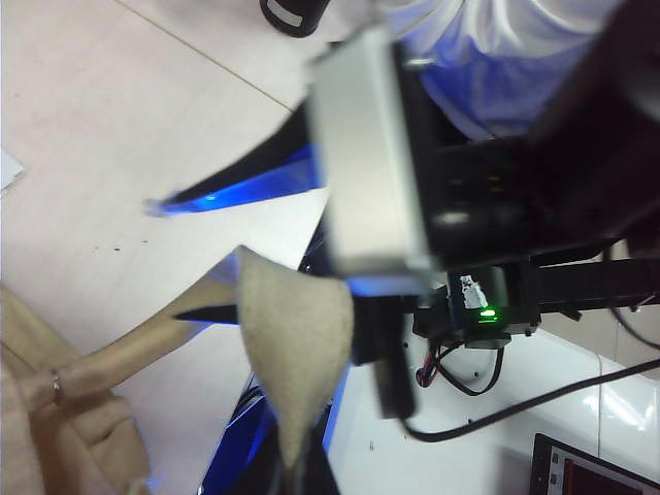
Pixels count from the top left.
Tell me how far into the scene the spot at pixel x=535, y=339 sits, measured from the camera. Answer in a sentence.
=> The z-distance from the camera to the spot at pixel x=535, y=339 is 594 millimetres.
The spot at pixel x=267, y=145 to the spot at pixel x=56, y=129, how far? Reply in plain English.
=> Straight-line distance, the spot at pixel x=267, y=145 to the spot at pixel x=56, y=129: 304 millimetres.
Range to the spot at pixel x=407, y=479? Answer in a sentence.
=> The spot at pixel x=407, y=479 has a depth from the camera of 470 millimetres.
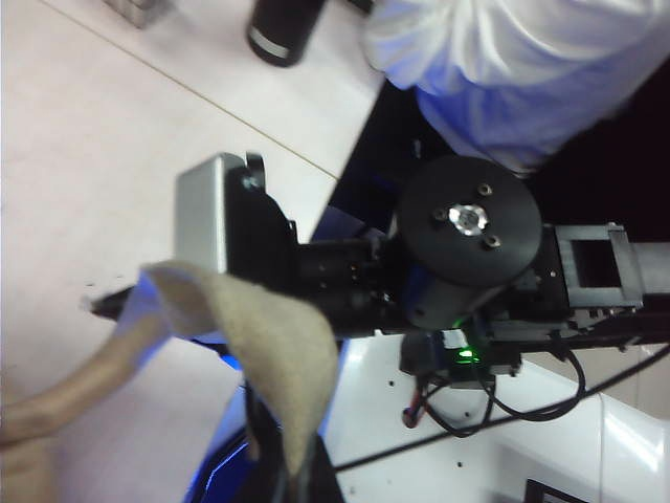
Tell me how far into the scene the spot at pixel x=433, y=455 sits, measured from the camera. Answer in a sentence.
=> The z-distance from the camera to the spot at pixel x=433, y=455 is 496 millimetres.
The spot at pixel x=359, y=100 to the spot at pixel x=382, y=476, how far? Reply in plain English.
=> Straight-line distance, the spot at pixel x=359, y=100 to the spot at pixel x=382, y=476: 425 millimetres.
Range to the spot at pixel x=382, y=476? Answer in a sentence.
=> The spot at pixel x=382, y=476 has a depth from the camera of 468 millimetres.
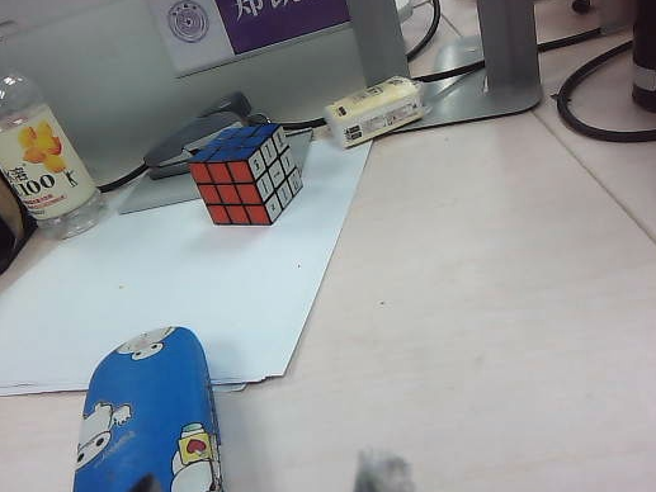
Tell me how far into the scene the spot at pixel x=76, y=93 sits, measured from the camera. Answer in a sentence.
=> The z-distance from the camera to the spot at pixel x=76, y=93 is 570 millimetres.
The spot at pixel x=76, y=93 to the spot at pixel x=542, y=61, how far? Reply in plain English.
=> Straight-line distance, the spot at pixel x=76, y=93 to the spot at pixel x=542, y=61: 449 millimetres.
Range to the spot at pixel x=130, y=109? Answer in a sentence.
=> The spot at pixel x=130, y=109 has a depth from the camera of 579 millimetres.
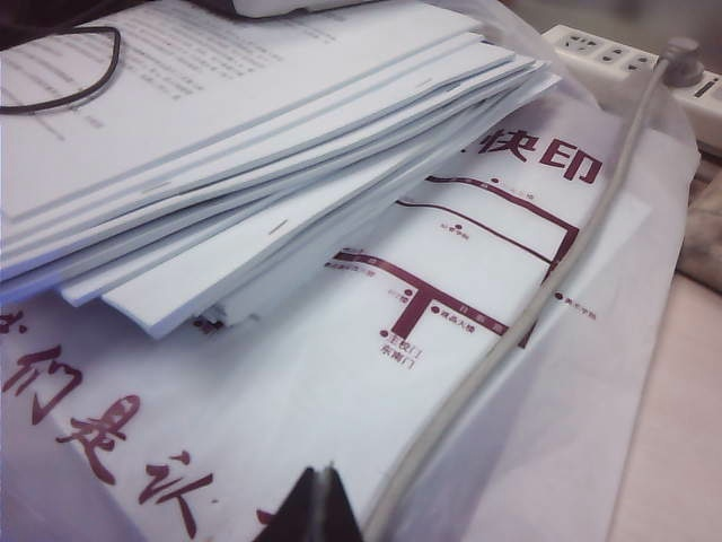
Tell me how far into the scene the spot at pixel x=385, y=244 sits, measured from the camera. Answer in a sentence.
=> The z-distance from the camera to the spot at pixel x=385, y=244 is 245 millimetres.
The spot at pixel x=93, y=456 to the spot at pixel x=55, y=121, how far? Reply in plain English.
=> Straight-line distance, the spot at pixel x=93, y=456 to the spot at pixel x=55, y=121: 142 millimetres.
Range to the spot at pixel x=55, y=121? Answer in a sentence.
=> The spot at pixel x=55, y=121 has a depth from the camera of 221 millimetres.
